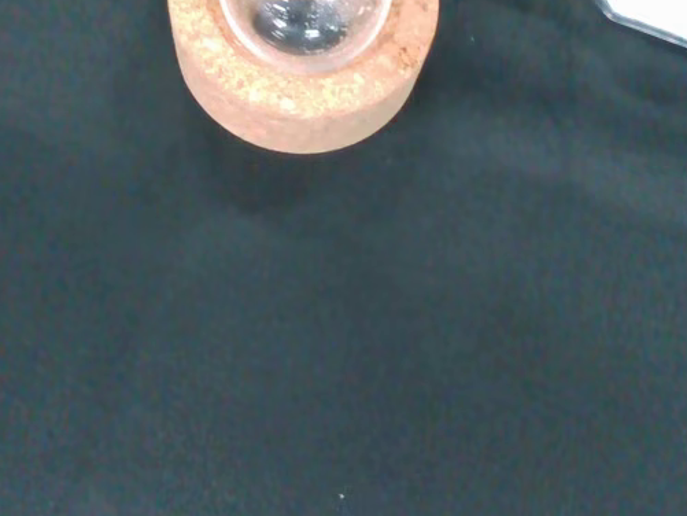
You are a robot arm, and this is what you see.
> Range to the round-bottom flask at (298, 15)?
23.6 cm.
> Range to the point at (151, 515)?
22.8 cm.
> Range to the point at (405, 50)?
24.2 cm.
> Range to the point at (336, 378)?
24.4 cm.
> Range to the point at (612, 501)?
24.6 cm.
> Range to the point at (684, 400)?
25.6 cm.
